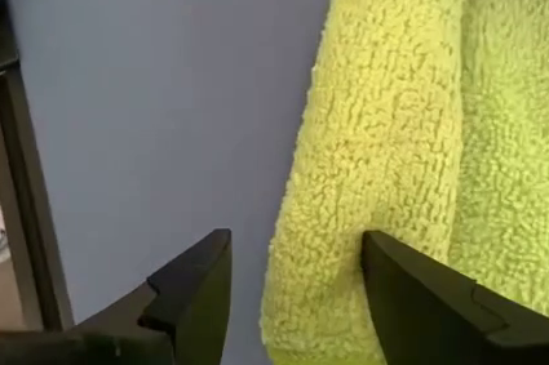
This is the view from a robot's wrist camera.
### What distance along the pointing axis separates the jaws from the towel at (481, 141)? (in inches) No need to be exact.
1 in from the fingertips.

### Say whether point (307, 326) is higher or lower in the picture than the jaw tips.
Point (307, 326) is lower in the picture.

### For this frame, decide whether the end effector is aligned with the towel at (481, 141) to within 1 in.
nope

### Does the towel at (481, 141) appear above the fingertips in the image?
Yep.

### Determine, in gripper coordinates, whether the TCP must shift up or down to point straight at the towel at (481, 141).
Move up.

